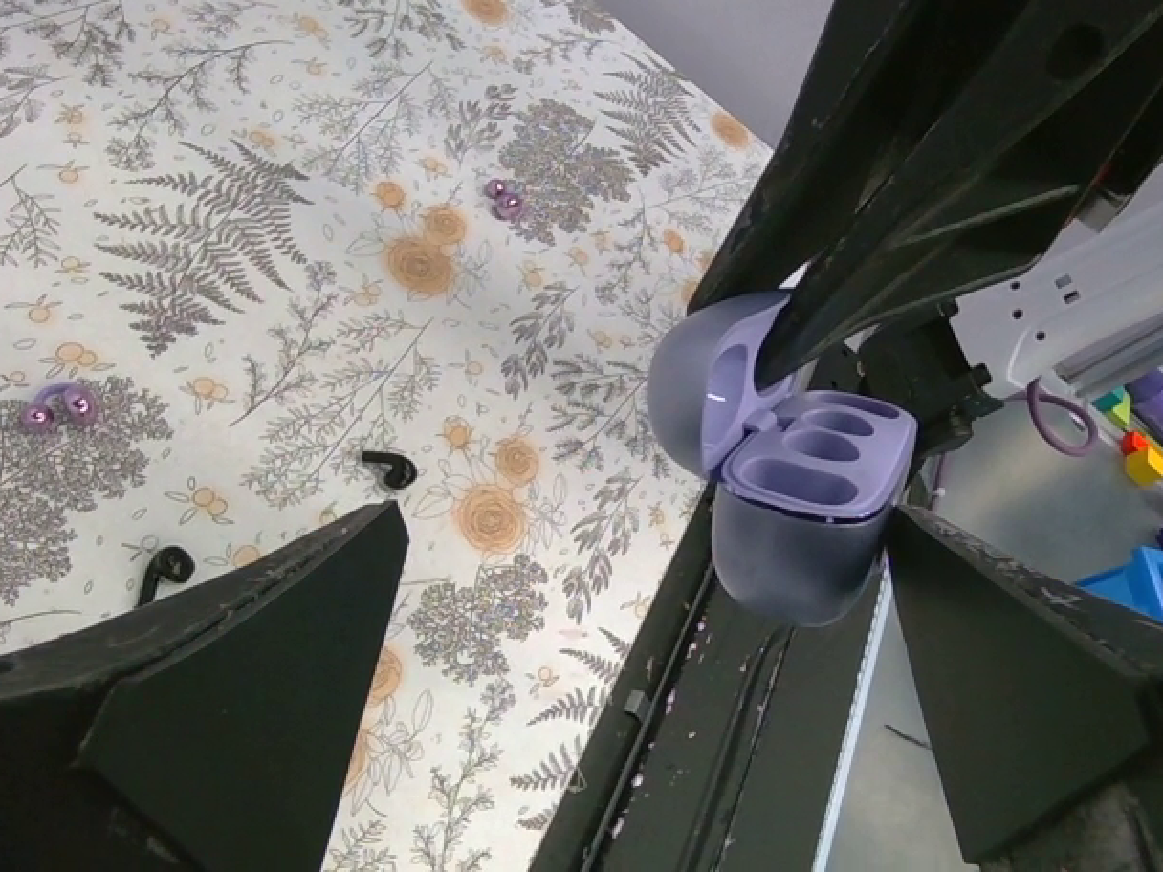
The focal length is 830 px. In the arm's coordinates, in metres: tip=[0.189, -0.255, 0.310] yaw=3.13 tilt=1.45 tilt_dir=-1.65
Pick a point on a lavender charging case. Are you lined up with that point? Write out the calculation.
Lavender charging case: pixel (802, 456)
Where the gripper would land if lowered vertically: (640, 525)
Offset right in the picture ≈ 0.015 m
Offset up in the picture ≈ 0.004 m
Picture right, in the arm's axes = (cos(yaw), sin(yaw)) = (cos(3.13), sin(3.13)) = (-1.000, 0.012)
Picture up, in the arm's axes = (-sin(yaw), cos(yaw)) = (-0.012, -1.000)
Move = offset right · picture right + offset up · picture up = 0.015 · (-1.000, 0.012) + 0.004 · (-0.012, -1.000) = (-0.015, -0.004) m
Goal = tip + move = (0.189, -0.255) + (-0.015, -0.004) = (0.174, -0.259) m
Length of the move = √((-0.015)² + (-0.004)²) = 0.016 m
Lined up (within 0.02 m)? 0.016 < 0.02, so yes
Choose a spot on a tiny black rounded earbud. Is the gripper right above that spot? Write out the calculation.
Tiny black rounded earbud: pixel (173, 566)
Where the gripper would land if lowered vertically: (640, 525)
Offset right in the picture ≈ -0.088 m
Offset up in the picture ≈ 0.078 m (measured parallel to the ground, though from here the point appears below the landing spot)
Picture right, in the arm's axes = (cos(yaw), sin(yaw)) = (cos(3.13), sin(3.13)) = (-1.000, 0.012)
Picture up, in the arm's axes = (-sin(yaw), cos(yaw)) = (-0.012, -1.000)
Move = offset right · picture right + offset up · picture up = -0.088 · (-1.000, 0.012) + 0.078 · (-0.012, -1.000) = (0.087, -0.079) m
Goal = tip + move = (0.189, -0.255) + (0.087, -0.079) = (0.276, -0.334) m
Length of the move = √(0.087² + (-0.079)²) = 0.118 m
Lined up (within 0.02 m)? 0.118 ≥ 0.02, so no
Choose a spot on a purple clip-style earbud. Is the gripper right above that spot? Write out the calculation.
Purple clip-style earbud: pixel (65, 394)
Where the gripper would land if lowered vertically: (640, 525)
Offset right in the picture ≈ -0.154 m
Offset up in the picture ≈ 0.149 m
Picture right, in the arm's axes = (cos(yaw), sin(yaw)) = (cos(3.13), sin(3.13)) = (-1.000, 0.012)
Picture up, in the arm's axes = (-sin(yaw), cos(yaw)) = (-0.012, -1.000)
Move = offset right · picture right + offset up · picture up = -0.154 · (-1.000, 0.012) + 0.149 · (-0.012, -1.000) = (0.152, -0.151) m
Goal = tip + move = (0.189, -0.255) + (0.152, -0.151) = (0.341, -0.406) m
Length of the move = √(0.152² + (-0.151)²) = 0.214 m
Lined up (within 0.02 m)? 0.214 ≥ 0.02, so no
